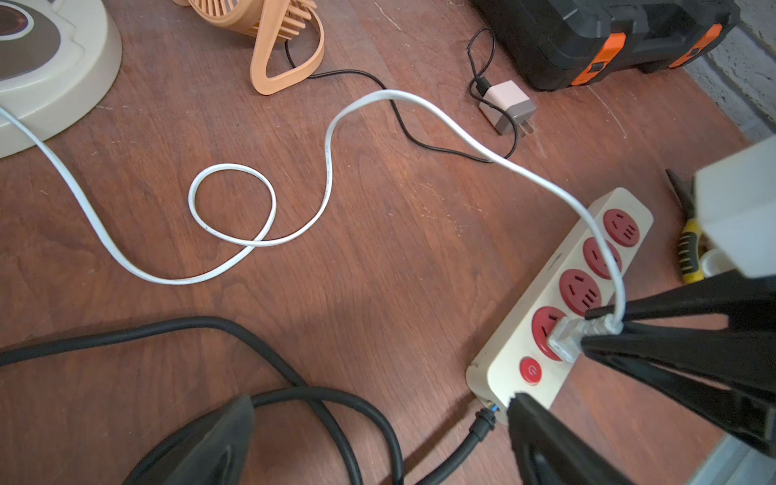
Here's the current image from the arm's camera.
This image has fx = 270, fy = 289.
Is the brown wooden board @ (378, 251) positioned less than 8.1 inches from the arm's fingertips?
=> Yes.
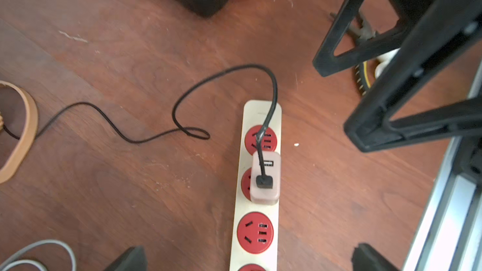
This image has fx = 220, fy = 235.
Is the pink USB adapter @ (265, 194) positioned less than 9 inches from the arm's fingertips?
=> Yes.
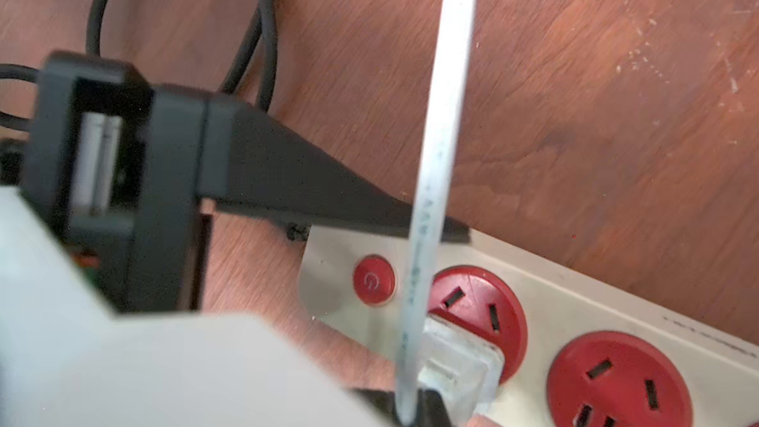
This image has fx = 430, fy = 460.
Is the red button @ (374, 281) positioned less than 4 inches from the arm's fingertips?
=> Yes.
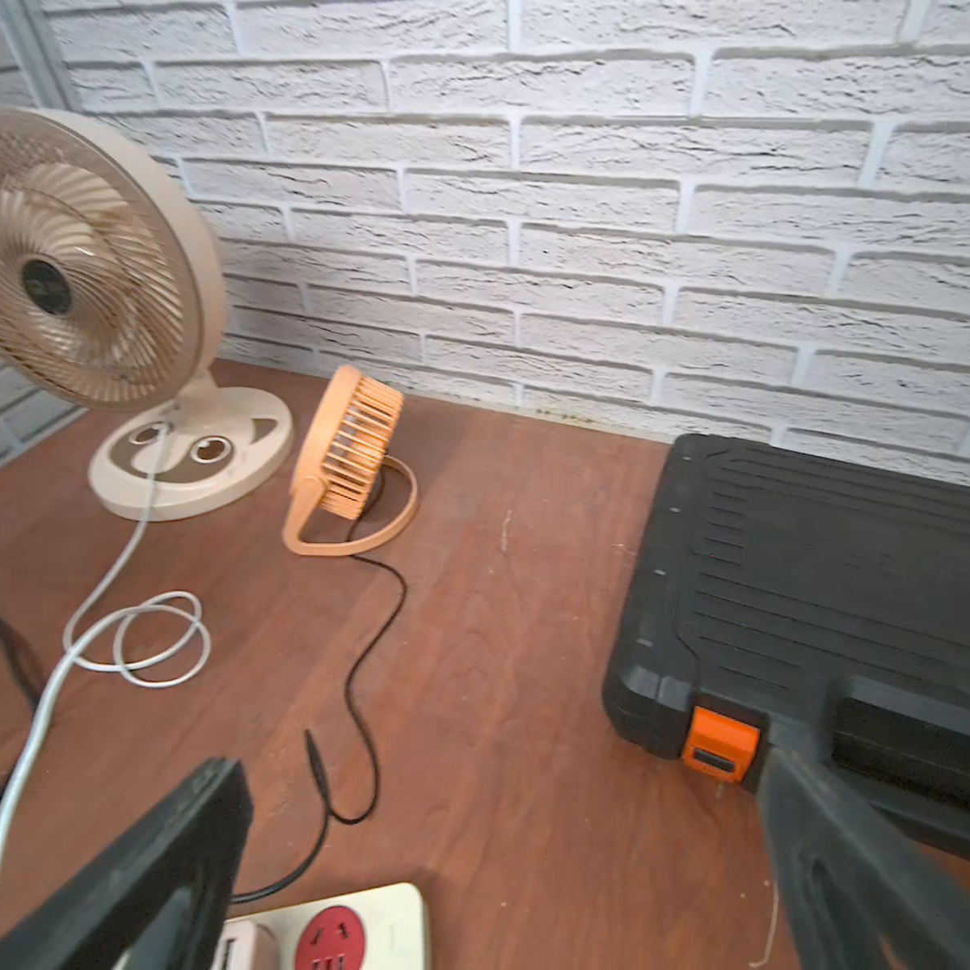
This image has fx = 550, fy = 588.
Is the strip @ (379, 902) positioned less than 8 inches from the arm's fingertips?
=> No.
